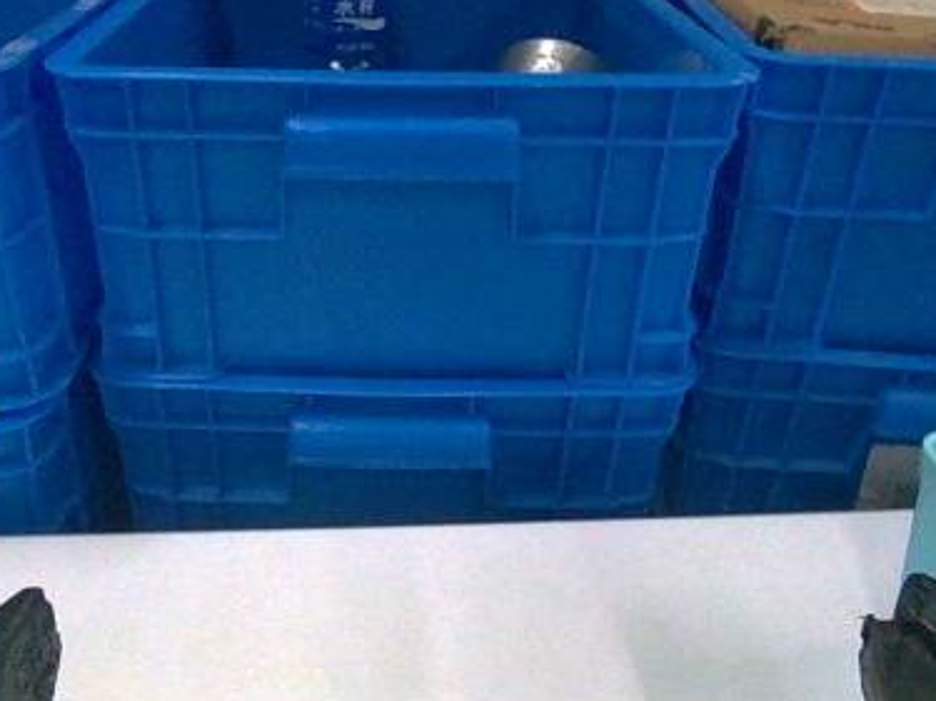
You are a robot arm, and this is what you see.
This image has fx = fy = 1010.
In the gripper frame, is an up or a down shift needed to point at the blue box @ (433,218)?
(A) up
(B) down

(B)

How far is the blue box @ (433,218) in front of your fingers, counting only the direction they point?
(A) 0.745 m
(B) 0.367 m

(B)

